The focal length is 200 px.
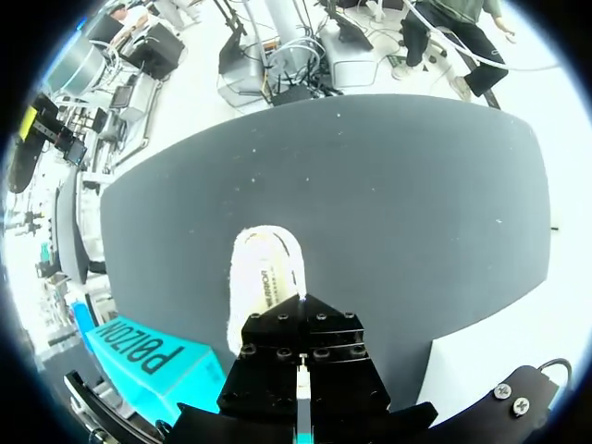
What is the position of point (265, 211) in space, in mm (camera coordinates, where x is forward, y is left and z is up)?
(252, 46, 21)

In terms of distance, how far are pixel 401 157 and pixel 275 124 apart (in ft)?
0.582

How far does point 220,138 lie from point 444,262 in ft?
1.226

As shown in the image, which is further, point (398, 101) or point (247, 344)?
point (398, 101)

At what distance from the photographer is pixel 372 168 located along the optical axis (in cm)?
22.6

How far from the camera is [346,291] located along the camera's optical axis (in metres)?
0.240

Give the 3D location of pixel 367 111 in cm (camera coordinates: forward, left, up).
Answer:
(22.2, -9.0, 15.9)

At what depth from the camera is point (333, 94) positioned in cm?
83.5

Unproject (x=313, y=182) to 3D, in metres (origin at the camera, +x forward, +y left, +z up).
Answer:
(0.240, -0.015, 0.056)

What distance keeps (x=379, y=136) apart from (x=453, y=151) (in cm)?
11.9

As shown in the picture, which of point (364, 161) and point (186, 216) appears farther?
point (186, 216)

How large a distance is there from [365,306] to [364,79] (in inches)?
40.61

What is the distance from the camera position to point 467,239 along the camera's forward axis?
0.675 ft

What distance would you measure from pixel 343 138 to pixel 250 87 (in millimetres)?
845

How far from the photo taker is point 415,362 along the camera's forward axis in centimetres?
22.6

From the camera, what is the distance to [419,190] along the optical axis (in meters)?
0.217

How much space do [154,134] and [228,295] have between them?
1.672 m

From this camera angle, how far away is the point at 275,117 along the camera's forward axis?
0.801 ft

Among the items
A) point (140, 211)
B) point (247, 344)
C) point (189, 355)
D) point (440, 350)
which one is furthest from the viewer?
point (140, 211)

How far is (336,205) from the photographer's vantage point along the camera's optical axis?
0.776 feet

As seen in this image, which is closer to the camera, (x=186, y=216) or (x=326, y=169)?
(x=326, y=169)

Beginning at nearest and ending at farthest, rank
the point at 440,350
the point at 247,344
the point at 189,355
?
the point at 247,344 → the point at 440,350 → the point at 189,355

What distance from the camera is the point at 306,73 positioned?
2.547 ft
